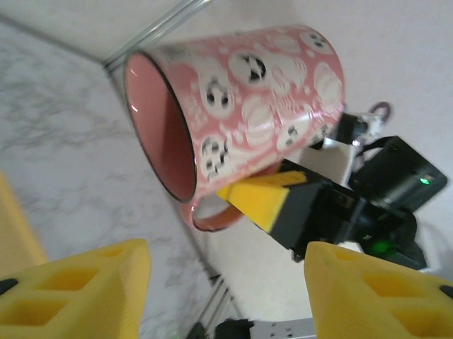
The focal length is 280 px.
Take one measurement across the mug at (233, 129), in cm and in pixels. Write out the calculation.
Actual span ≈ 13.6 cm
Edge pixels: (142, 145), (341, 112)
Span in pixels = √((341 − 142)² + (145 − 112)²) = 202 px
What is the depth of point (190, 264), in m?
0.71
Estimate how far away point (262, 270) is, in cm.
79.8
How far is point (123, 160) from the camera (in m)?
0.67
